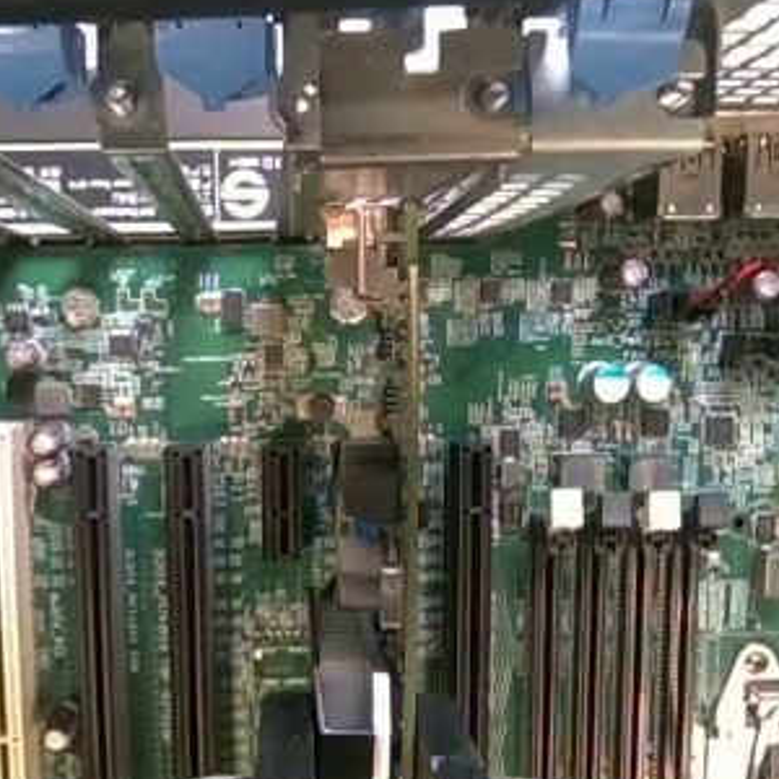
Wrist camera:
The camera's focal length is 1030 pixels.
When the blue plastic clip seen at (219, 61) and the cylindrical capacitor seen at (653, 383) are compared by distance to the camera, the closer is the blue plastic clip.
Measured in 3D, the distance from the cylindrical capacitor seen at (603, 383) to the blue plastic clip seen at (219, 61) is 14.0 cm.
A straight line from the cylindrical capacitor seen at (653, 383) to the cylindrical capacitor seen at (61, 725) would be 14.8 cm long.
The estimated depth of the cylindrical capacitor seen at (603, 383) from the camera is 21.7 cm.
